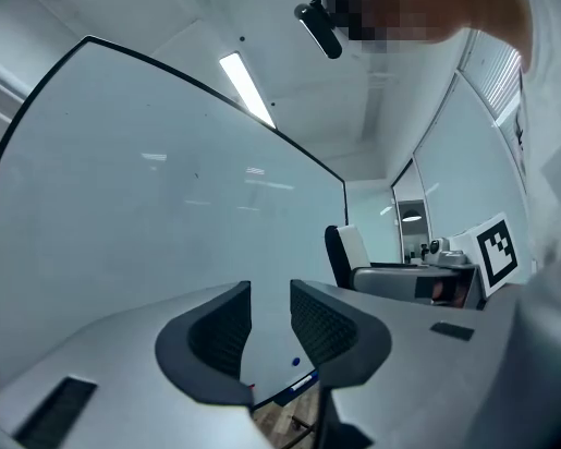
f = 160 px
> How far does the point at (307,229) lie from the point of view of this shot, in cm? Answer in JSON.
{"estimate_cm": 59.6}
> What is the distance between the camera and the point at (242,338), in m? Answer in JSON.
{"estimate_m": 0.102}
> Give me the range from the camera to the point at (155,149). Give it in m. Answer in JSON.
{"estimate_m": 0.255}
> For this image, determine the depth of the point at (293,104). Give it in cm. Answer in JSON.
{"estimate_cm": 213.4}
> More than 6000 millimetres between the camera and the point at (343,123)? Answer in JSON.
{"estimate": false}
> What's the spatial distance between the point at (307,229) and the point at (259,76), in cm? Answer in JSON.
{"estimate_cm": 226.6}
